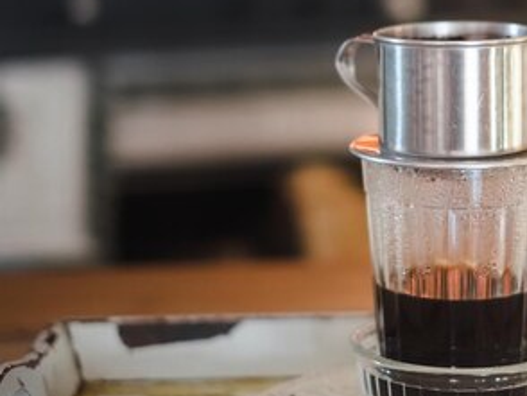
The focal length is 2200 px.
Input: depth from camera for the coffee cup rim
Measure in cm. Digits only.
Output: 83.2
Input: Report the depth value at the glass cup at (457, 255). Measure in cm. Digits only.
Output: 82.7
